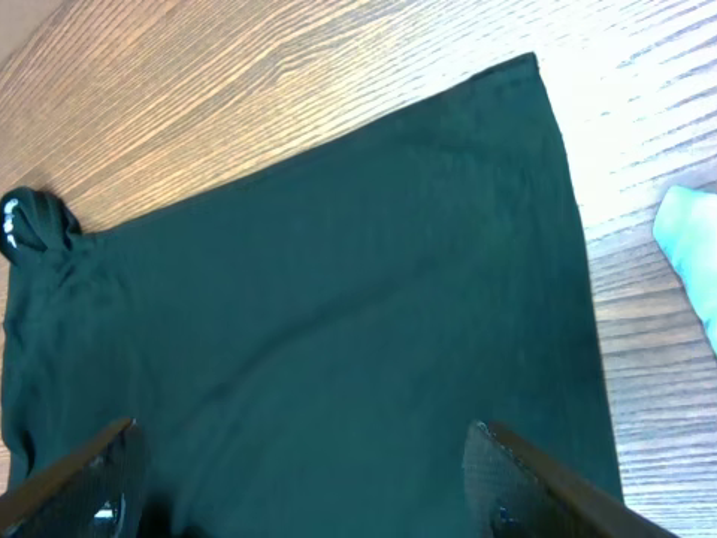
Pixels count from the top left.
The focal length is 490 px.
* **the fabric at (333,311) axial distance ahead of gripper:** 22.6 cm
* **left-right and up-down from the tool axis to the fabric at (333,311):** right: 1.9 cm, then down: 9.9 cm
